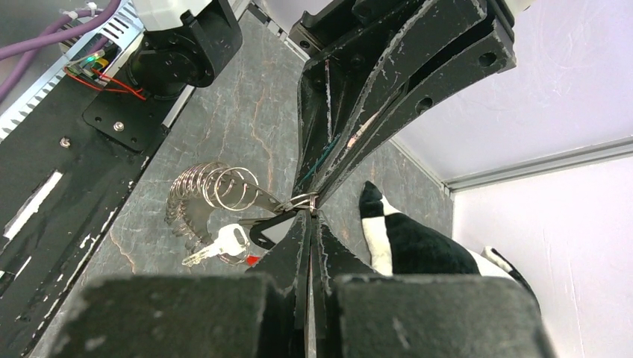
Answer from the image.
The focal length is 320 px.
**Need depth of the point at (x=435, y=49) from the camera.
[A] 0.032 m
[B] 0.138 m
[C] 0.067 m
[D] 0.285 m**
[B] 0.138 m

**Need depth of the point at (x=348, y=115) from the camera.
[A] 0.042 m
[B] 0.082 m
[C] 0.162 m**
[C] 0.162 m

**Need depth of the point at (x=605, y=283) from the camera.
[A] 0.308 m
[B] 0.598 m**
[B] 0.598 m

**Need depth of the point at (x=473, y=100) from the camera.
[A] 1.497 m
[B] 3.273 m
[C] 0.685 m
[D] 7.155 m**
[C] 0.685 m

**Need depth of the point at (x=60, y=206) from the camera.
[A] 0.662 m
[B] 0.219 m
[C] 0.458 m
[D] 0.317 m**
[D] 0.317 m

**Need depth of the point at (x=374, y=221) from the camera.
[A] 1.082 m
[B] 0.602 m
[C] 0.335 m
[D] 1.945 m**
[B] 0.602 m

